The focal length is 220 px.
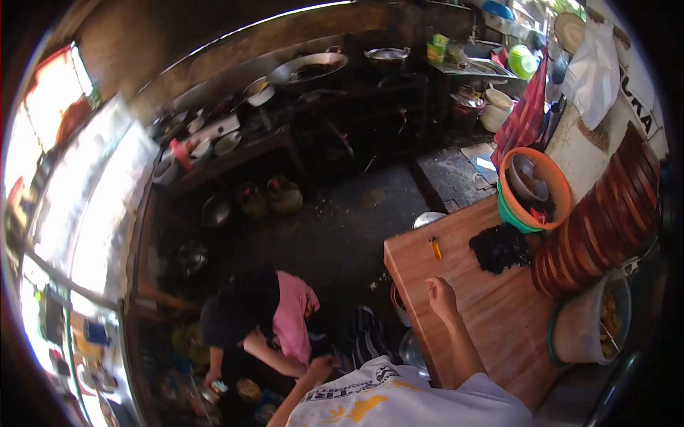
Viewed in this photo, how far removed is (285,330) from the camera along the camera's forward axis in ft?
2.31

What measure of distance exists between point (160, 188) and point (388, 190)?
1808mm

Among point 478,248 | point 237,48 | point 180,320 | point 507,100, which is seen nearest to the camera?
point 478,248

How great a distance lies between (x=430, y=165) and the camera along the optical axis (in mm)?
1877

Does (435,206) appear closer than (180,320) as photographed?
No

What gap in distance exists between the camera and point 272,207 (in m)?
1.73

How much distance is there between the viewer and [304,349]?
2.386ft

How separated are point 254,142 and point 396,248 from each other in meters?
1.06

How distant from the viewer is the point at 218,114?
134.1cm

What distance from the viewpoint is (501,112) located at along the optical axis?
1560 mm

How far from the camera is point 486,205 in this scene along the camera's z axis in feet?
2.40

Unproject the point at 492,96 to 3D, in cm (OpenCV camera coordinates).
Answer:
(160.9, -117.8, 166.6)

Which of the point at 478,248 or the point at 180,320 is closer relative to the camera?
the point at 478,248

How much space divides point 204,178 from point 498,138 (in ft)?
6.78

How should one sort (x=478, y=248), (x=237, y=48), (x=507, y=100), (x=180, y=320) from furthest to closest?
1. (x=507, y=100)
2. (x=237, y=48)
3. (x=180, y=320)
4. (x=478, y=248)

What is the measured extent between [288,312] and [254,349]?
0.19 m

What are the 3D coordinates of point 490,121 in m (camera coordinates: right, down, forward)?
(1.540, -0.884, 1.727)

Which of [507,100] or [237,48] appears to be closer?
[237,48]

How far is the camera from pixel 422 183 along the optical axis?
1.81 metres

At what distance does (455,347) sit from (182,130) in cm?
194.2

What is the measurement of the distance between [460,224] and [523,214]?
0.25m

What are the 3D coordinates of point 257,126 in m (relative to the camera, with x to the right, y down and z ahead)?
(-0.511, -0.505, 1.227)

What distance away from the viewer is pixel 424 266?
0.66 meters
